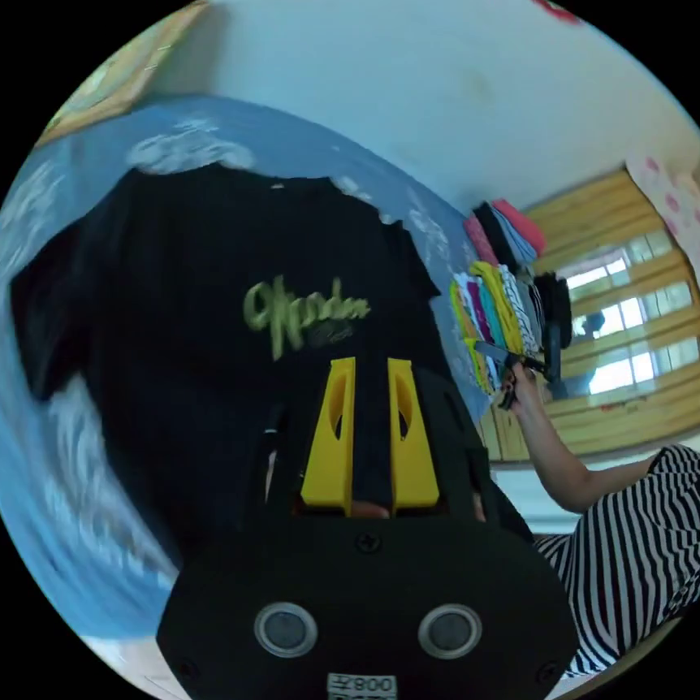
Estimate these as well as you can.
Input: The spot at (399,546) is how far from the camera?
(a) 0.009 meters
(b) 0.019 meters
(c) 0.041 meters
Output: c
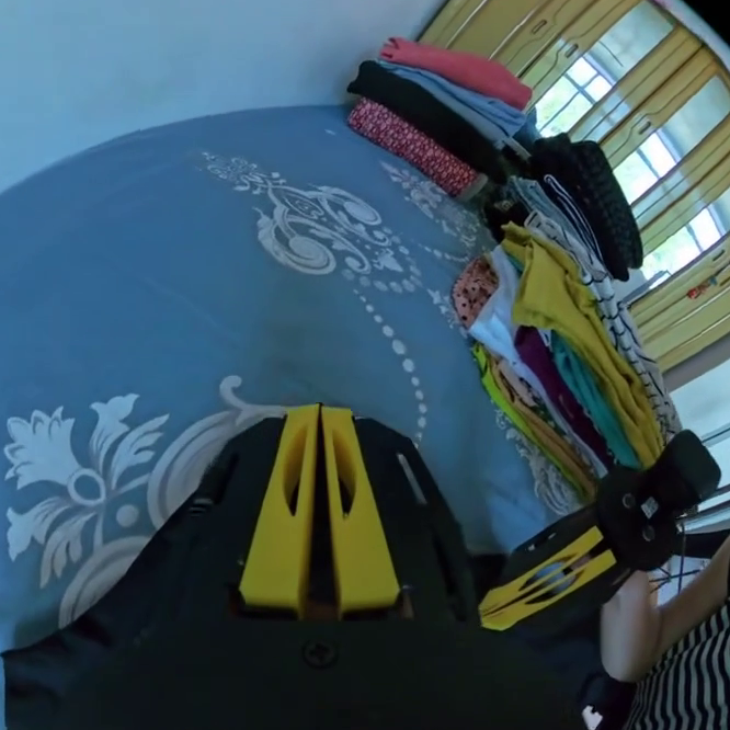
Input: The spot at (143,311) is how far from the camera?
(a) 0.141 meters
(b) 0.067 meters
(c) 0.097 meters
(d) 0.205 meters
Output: d
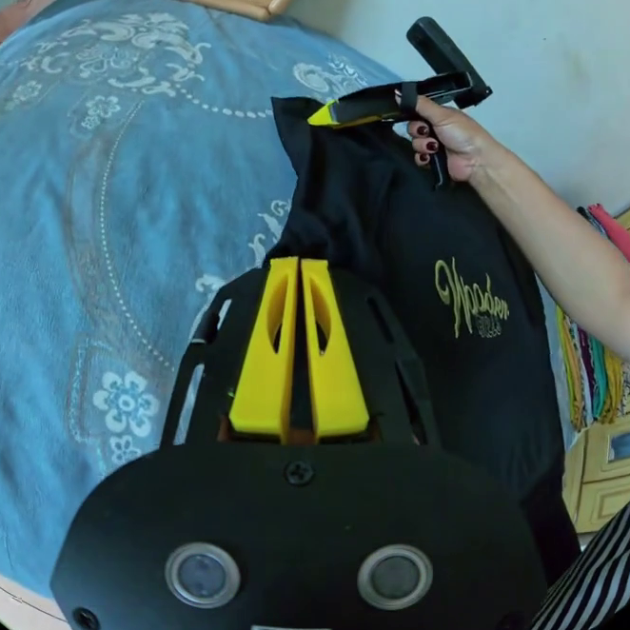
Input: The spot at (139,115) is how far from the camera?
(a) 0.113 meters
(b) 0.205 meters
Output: b
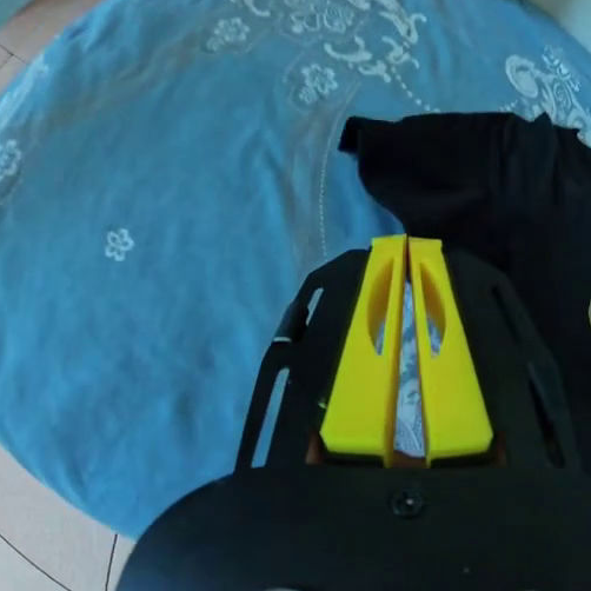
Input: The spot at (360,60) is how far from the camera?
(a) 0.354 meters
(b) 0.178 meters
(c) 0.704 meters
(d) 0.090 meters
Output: a
